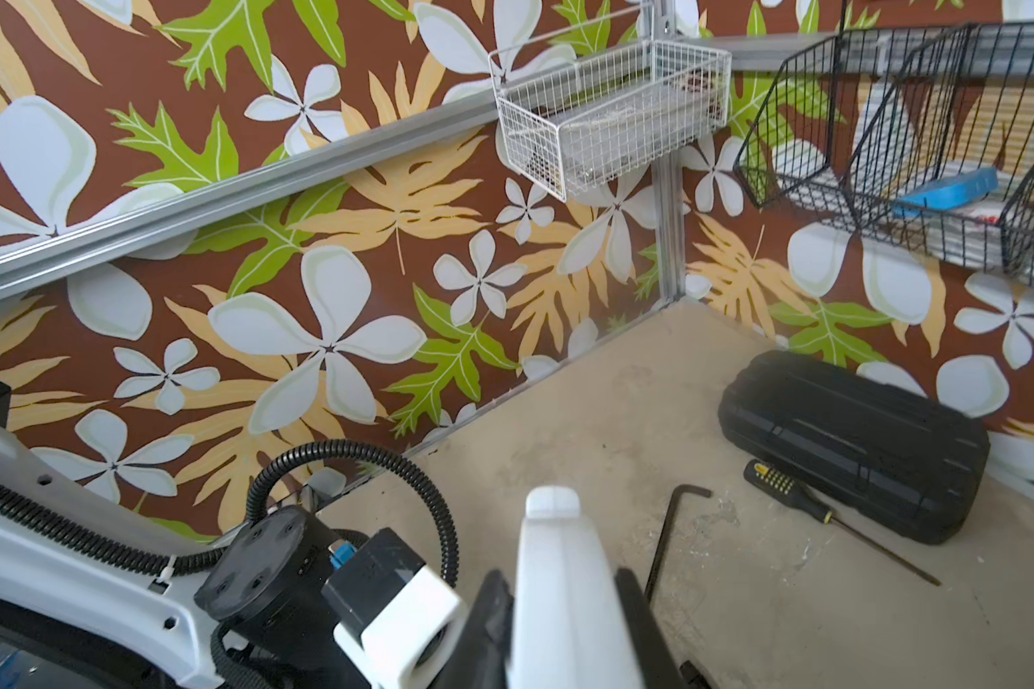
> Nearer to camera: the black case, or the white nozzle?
white nozzle
